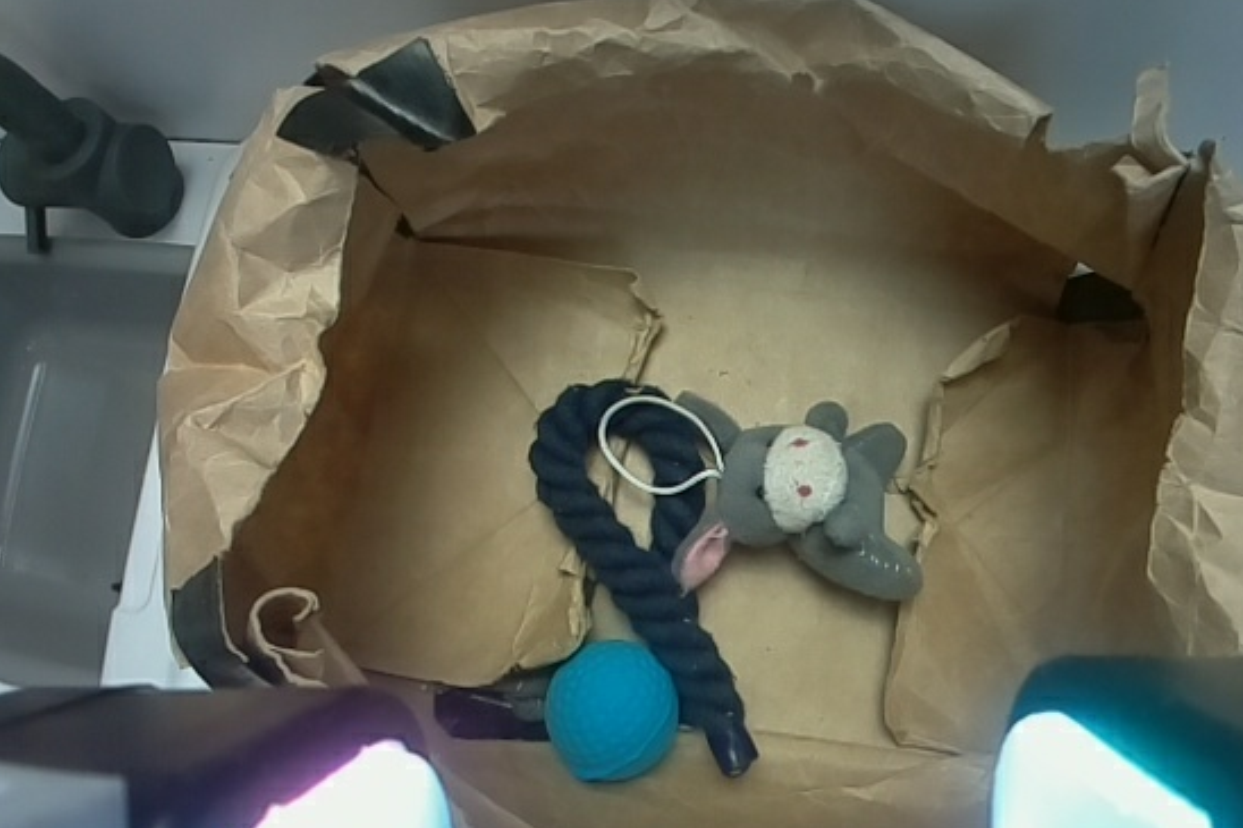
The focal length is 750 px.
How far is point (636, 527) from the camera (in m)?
0.25
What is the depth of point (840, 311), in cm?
26.4
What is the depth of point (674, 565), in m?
0.23
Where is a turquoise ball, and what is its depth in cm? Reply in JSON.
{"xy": [611, 711], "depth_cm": 21.1}
